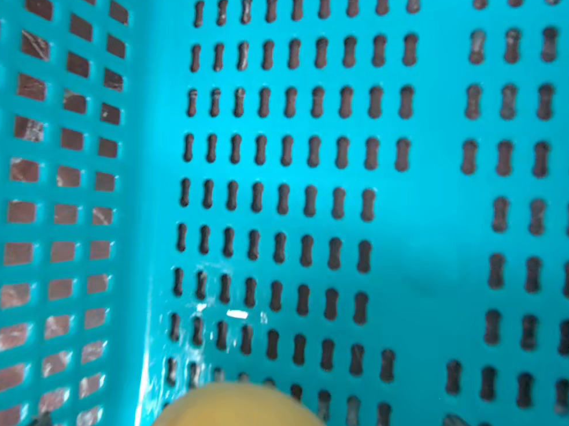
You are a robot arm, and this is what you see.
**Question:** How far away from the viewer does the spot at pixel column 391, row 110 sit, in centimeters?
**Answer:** approx. 12.6 cm

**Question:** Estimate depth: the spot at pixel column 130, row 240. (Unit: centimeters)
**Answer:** approx. 13.4 cm

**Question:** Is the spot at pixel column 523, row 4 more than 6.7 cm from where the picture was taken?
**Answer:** yes

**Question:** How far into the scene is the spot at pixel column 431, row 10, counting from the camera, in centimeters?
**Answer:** approx. 12.5 cm

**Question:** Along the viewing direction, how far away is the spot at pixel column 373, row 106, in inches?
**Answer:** approx. 5.1 in

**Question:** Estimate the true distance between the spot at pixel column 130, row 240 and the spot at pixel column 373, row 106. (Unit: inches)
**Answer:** approx. 3.7 in

